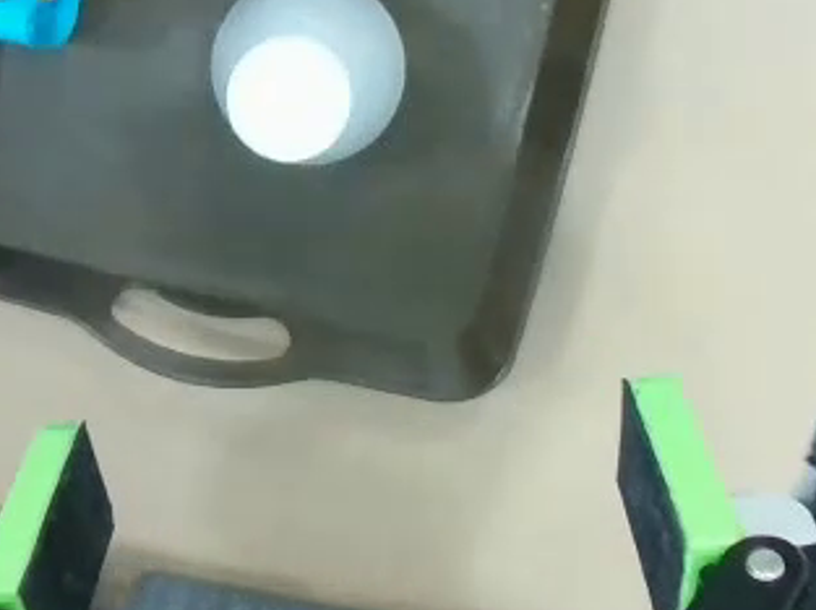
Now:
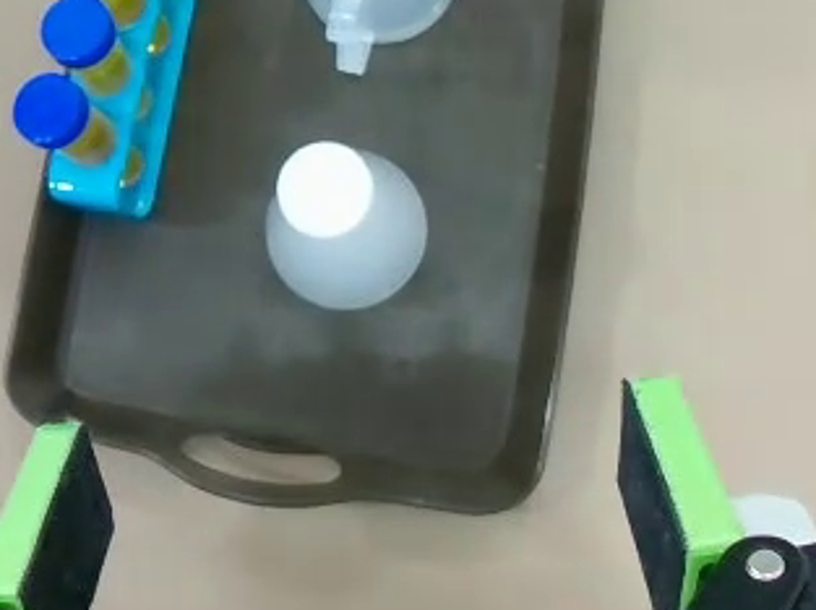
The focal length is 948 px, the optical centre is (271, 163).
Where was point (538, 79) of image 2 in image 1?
out of view
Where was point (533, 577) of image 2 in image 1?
[492, 458]
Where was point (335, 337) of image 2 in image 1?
[291, 196]
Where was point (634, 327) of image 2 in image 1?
[634, 202]
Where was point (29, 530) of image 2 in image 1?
on the gripper
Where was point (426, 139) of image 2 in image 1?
out of view
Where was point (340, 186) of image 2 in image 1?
[312, 102]
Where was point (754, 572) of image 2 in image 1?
on the gripper
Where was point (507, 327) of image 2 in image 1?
[490, 192]
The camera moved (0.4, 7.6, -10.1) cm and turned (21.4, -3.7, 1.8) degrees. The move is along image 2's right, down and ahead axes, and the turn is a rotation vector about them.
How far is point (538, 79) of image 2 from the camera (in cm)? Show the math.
Match in image 1: out of view, so can't triangulate
Depth ≈ 50.7 cm
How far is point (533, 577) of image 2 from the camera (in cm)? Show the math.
Match in image 1: (492, 458)
Lens distortion: too large to triangulate
Depth ≈ 46.0 cm
